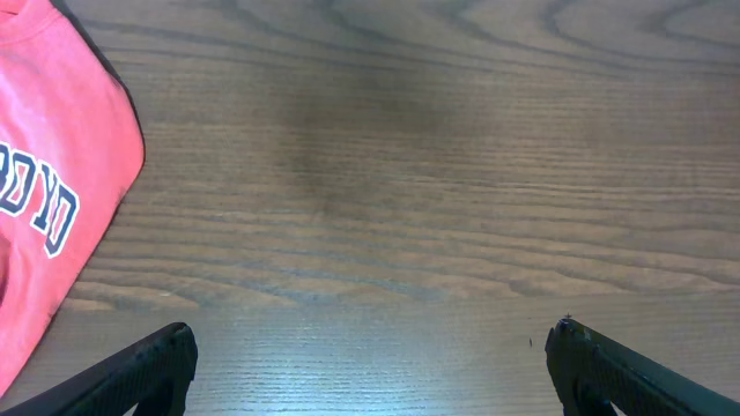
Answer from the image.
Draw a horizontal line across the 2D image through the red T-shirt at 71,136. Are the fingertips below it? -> Yes.
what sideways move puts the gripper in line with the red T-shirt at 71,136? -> Looks like 21.7 cm to the left.
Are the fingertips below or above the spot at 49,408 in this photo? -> In the photo, the fingertips are above the spot at 49,408.
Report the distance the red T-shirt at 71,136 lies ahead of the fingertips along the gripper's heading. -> 19.1 cm ahead.
